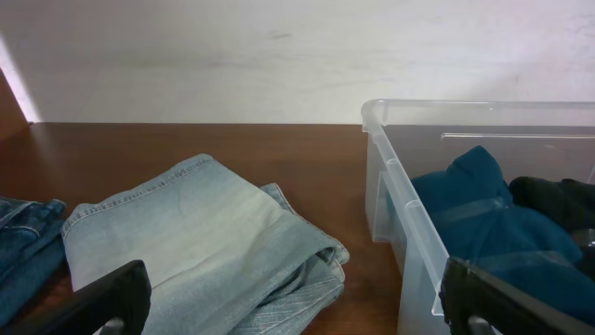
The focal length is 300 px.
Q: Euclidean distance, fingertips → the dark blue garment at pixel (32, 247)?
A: 0.311 m
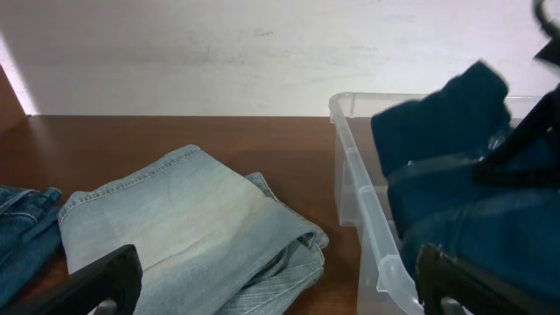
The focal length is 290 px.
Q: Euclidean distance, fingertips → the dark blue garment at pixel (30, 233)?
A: 0.312 m
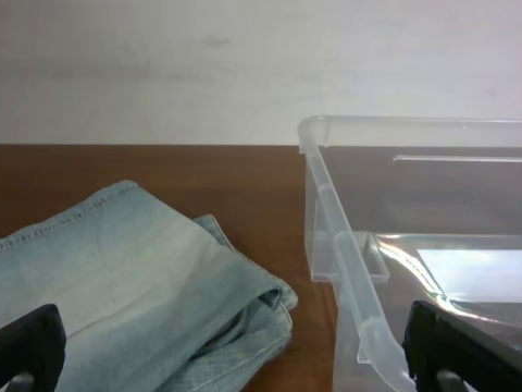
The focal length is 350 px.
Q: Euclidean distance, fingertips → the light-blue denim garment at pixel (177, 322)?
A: 0.166 m
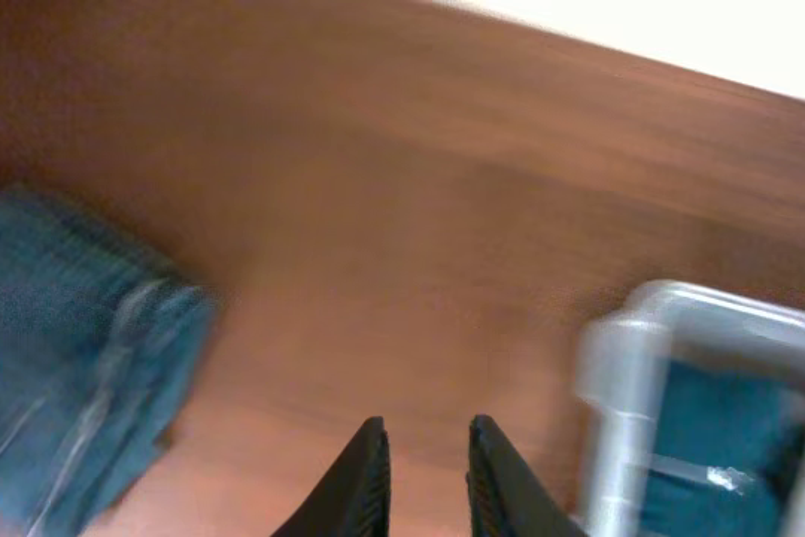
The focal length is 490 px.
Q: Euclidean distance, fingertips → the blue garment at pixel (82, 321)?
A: 0.371 m
